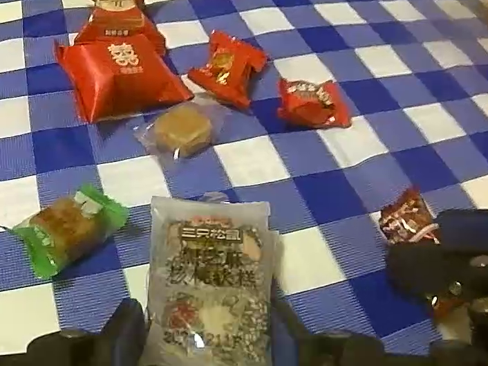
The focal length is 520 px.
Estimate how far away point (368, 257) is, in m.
0.203
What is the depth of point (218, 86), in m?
0.253
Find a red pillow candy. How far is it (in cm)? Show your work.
Location: (115, 77)
Opposite edges: (114, 40), (132, 113)
Size in the image = √((132 − 114)² + (113 − 40)²) = 75 px
Physical size ≈ 3.6 cm
Distance from the camera = focal length × physical size / size in the image = 520 × 3.6 / 75 = 25.0 cm
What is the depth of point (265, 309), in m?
0.149
